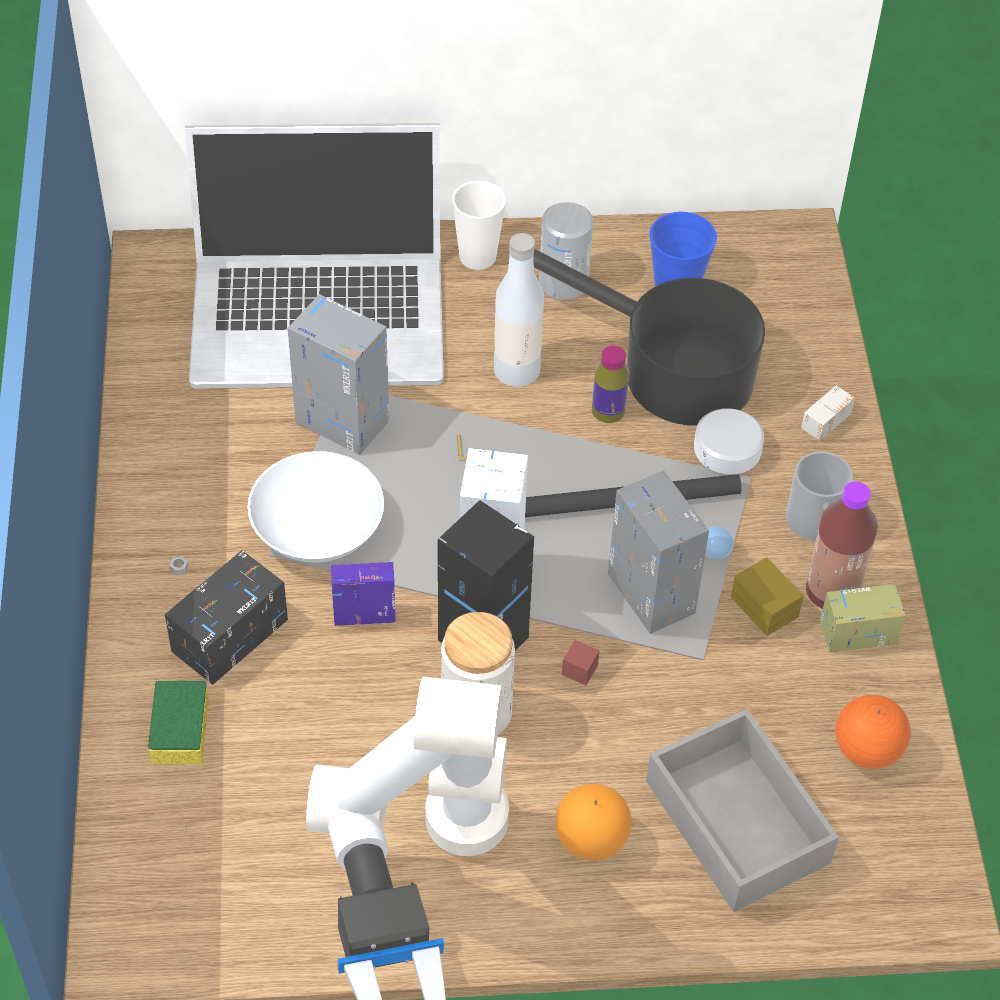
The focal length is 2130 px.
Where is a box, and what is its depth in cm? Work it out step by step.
Position in the image: (363, 593)
Opposite edges: (332, 595), (394, 592)
Apparent size = √((394 − 332)² + (595 − 592)²) = 62 px
Physical size ≈ 7.1 cm
Distance = focal length × physical size / apparent size = 2130 × 7.1 / 62 = 243.9 cm
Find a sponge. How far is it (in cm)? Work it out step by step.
Position in the image: (178, 722)
Opposite edges: (174, 763), (182, 681)
Apparent size = √((182 − 174)² + (763 − 681)²) = 82 px
Physical size ≈ 9.3 cm
Distance = focal length × physical size / apparent size = 2130 × 9.3 / 82 = 241.6 cm
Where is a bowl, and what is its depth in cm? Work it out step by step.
Position in the image: (315, 506)
Opposite edges: (248, 506), (383, 506)
Apparent size = 383 − 248 = 135 px
Physical size ≈ 16.2 cm
Distance = focal length × physical size / apparent size = 2130 × 16.2 / 135 = 255.6 cm
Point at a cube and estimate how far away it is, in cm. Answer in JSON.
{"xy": [580, 662], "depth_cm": 243.4}
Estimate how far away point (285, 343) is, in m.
2.752
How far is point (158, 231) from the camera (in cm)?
288.8
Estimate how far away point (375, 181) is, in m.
2.775
